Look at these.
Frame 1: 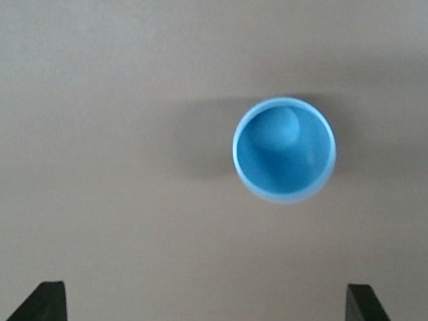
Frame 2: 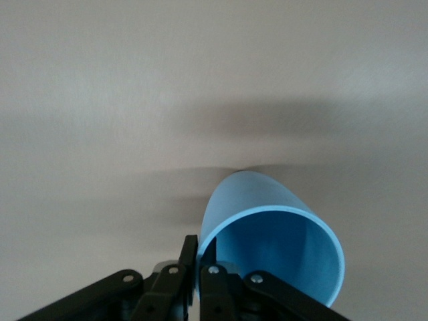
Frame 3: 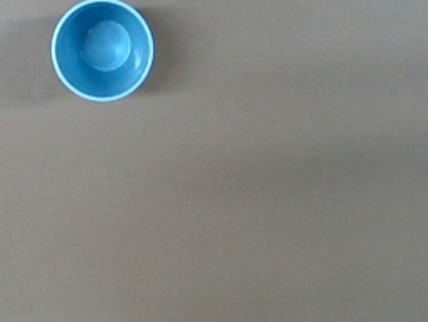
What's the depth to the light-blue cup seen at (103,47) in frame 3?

0.574 metres

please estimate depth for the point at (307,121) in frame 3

0.624 metres

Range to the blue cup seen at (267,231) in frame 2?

0.225 metres

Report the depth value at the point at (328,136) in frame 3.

0.630 metres

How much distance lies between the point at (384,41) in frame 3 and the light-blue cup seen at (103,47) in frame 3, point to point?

0.258 metres

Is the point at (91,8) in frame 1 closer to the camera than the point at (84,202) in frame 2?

No

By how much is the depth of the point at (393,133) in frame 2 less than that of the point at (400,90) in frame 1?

0.214 metres

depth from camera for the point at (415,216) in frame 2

0.242 metres

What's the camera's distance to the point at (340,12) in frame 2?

0.203 metres

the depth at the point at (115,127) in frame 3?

0.598 metres

